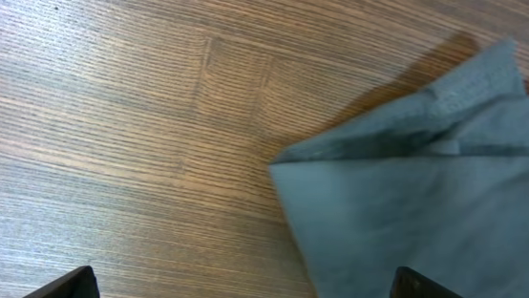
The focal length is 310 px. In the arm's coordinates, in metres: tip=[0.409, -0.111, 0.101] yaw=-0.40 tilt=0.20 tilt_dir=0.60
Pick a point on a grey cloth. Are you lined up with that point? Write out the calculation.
Grey cloth: pixel (414, 189)
Spot straight below the gripper: (227, 176)
Offset right in the image ≈ 0.133 m
Offset up in the image ≈ -0.013 m
Image right, in the arm's axes = (cos(yaw), sin(yaw)) = (cos(-0.40), sin(-0.40)) = (0.921, -0.389)
Image up, in the arm's axes = (-sin(yaw), cos(yaw)) = (0.389, 0.921)
Move = offset right × image right + offset up × image up = 0.133 × (0.921, -0.389) + (-0.013) × (0.389, 0.921) = (0.117, -0.064) m
Target = tip + move = (0.409, -0.111) + (0.117, -0.064) = (0.526, -0.175) m
Distance to move = √(0.117² + (-0.064)²) = 0.133 m
Lined up (within 0.02 m)? 0.133 ≥ 0.02, so no
